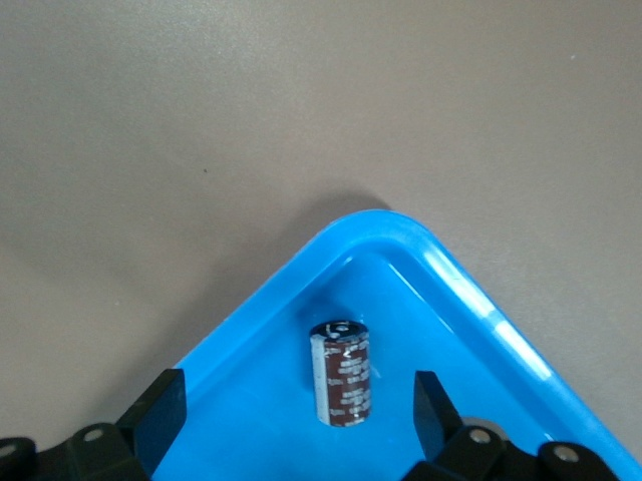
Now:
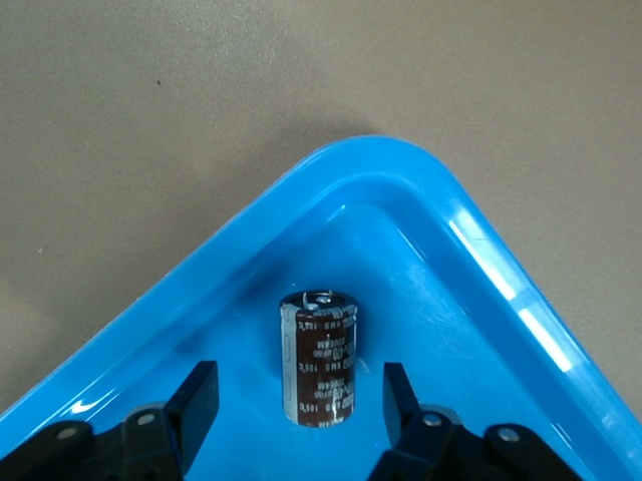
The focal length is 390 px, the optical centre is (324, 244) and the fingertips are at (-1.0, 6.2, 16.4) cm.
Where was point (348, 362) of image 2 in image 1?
[365, 375]
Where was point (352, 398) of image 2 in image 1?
[369, 402]
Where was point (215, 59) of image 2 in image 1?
[247, 151]
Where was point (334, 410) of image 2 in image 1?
[356, 412]
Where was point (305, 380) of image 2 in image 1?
[333, 391]
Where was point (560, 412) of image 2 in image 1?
[532, 405]
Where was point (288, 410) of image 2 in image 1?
[321, 415]
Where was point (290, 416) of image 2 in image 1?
[323, 419]
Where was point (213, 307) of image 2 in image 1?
[259, 338]
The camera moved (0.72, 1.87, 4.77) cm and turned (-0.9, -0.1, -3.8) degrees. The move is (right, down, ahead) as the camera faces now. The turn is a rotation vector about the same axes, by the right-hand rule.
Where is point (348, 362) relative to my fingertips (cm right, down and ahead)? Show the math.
Match in image 1: (365, 375)
Lens distortion: small
With the camera's turn undone = (365, 375) rotated by (0.9, 0.1, 3.8) degrees = (357, 371)
Disparity in x = 357 - 348 = 9 px, too small to triangulate
Depth by eye ≈ 14.6 cm
Right of the camera = (x - centre x) * depth / focal length = (348 - 324) * 14.6 / 390 = 0.9 cm
Down from the camera = (y - centre y) * depth / focal length = (362 - 244) * 14.6 / 390 = 4.4 cm
From the fingertips = (right, down, depth) - fingertips = (0.9, 4.4, 14.6) - (-1.0, 6.2, 16.4) = (1.9, -1.8, -1.8) cm
If I closed now, would that point be between the fingertips? no
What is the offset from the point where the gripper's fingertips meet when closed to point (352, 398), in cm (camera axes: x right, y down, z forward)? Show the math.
Match in image 1: (369, 402)
Lens distortion: small
With the camera's turn undone = (369, 402) rotated by (0.9, 0.1, 3.8) degrees = (359, 398)
Disparity in x = 359 - 352 = 7 px, too small to triangulate
Depth by eye ≈ 15.2 cm
Right of the camera = (x - centre x) * depth / focal length = (352 - 324) * 15.2 / 390 = 1.1 cm
Down from the camera = (y - centre y) * depth / focal length = (398 - 244) * 15.2 / 390 = 6.0 cm
From the fingertips = (right, down, depth) - fingertips = (1.1, 6.0, 15.2) - (-1.0, 6.2, 16.4) = (2.1, -0.2, -1.2) cm
If I closed now, would that point be between the fingertips? maybe
